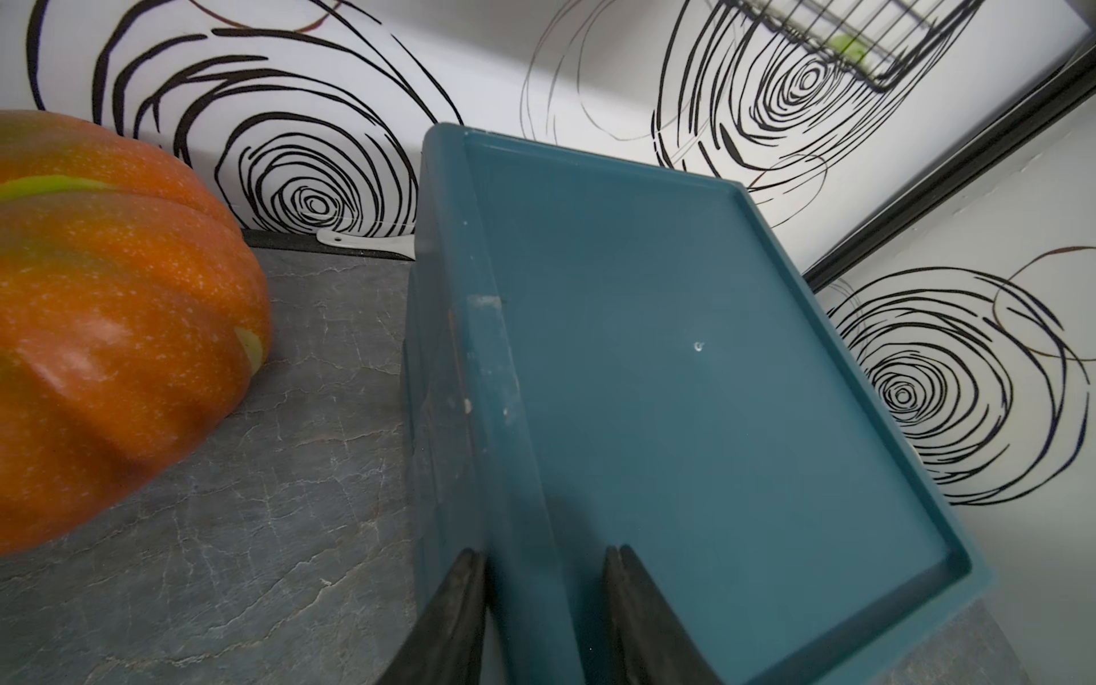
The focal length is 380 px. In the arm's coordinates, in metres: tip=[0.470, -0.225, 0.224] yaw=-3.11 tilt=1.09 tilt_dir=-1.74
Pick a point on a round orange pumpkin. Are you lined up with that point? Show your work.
Round orange pumpkin: at (135, 303)
Going straight down, the gripper lands at: (544, 563)
Offset right in the picture ≈ -0.161 m
Offset up in the picture ≈ 0.100 m
Picture right, in the arm's axes = (cos(yaw), sin(yaw)) = (cos(-3.11), sin(-3.11)) = (-1.000, -0.032)
Picture up, in the arm's axes = (-sin(yaw), cos(yaw)) = (0.032, -1.000)
Move = offset right × picture right + offset up × picture up = -0.161 × (-1.000, -0.032) + 0.100 × (0.032, -1.000) = (0.164, -0.095) m
Goal = tip + move = (0.470, -0.225) + (0.164, -0.095) = (0.634, -0.320) m
Length of the move = √(0.164² + (-0.095)²) = 0.190 m
Lined up (within 0.02 m)? 0.190 ≥ 0.02, so no
